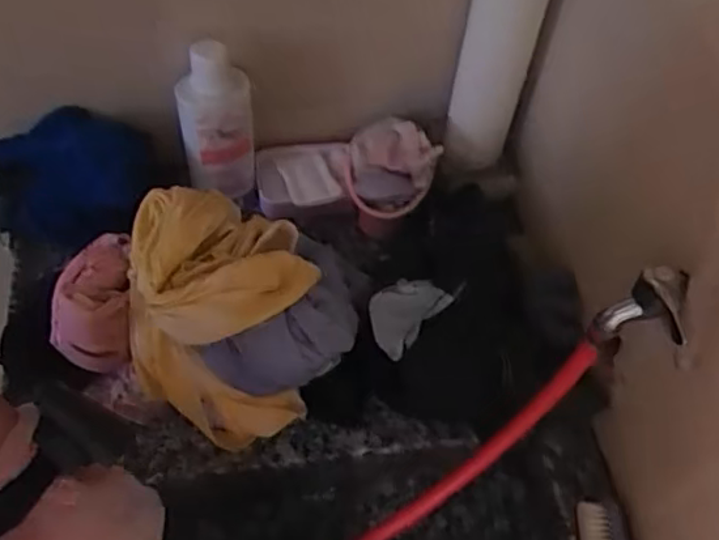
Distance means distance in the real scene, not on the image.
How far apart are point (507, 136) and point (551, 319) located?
238 millimetres

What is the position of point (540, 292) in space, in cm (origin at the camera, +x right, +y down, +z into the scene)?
(18.8, 2.3, 77.9)

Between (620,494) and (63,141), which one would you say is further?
(63,141)

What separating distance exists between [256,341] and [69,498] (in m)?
0.198

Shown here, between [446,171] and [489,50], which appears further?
[446,171]

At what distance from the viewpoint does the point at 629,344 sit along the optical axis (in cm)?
67.8

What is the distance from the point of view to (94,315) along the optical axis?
2.188ft

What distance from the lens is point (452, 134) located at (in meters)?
0.887

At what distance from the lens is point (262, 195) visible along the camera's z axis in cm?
91.1

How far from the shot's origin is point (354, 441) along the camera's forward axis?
764 mm

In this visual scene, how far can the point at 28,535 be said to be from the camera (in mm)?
490

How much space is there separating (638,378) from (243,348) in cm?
35.4

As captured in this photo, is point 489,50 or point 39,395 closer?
point 39,395

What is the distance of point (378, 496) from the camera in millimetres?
906

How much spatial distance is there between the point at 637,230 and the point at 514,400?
0.300 metres

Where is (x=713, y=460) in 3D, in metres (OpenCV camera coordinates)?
(0.289, 0.156, 0.612)

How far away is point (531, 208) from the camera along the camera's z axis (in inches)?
36.71

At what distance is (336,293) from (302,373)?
0.079 meters

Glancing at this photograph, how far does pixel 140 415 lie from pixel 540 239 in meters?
0.520

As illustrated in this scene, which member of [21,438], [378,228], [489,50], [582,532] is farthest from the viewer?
[378,228]

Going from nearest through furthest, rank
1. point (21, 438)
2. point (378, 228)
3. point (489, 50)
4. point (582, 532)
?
1. point (21, 438)
2. point (582, 532)
3. point (489, 50)
4. point (378, 228)

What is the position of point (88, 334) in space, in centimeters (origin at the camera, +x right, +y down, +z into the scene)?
(-24.1, 5.7, 66.7)

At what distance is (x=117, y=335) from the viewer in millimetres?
700
